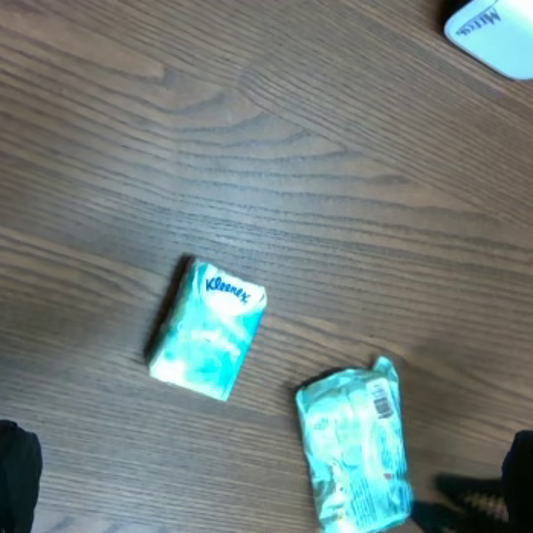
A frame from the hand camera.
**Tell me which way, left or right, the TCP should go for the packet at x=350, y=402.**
Right.

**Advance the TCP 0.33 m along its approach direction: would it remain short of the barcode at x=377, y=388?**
No.

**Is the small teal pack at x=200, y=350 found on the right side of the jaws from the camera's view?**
No.

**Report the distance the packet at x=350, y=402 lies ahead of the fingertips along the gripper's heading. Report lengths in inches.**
7.6 in.

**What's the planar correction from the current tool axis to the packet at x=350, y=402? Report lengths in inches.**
Right by 2.3 in / down by 6.0 in.

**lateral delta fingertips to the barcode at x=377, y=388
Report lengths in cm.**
Right by 7.8 cm.

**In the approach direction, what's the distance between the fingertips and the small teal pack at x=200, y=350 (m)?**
0.175 m.

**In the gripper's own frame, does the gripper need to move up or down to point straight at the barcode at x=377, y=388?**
Down.

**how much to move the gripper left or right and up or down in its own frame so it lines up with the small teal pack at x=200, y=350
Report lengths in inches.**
Left by 1.5 in / down by 3.9 in.

